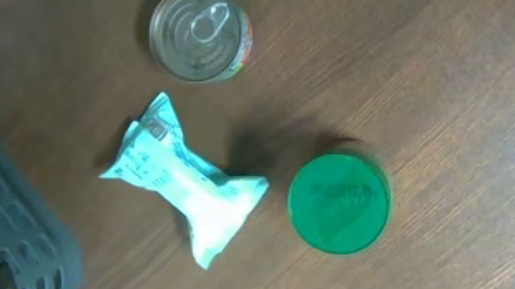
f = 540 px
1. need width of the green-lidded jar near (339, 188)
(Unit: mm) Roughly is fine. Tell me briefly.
66 mm
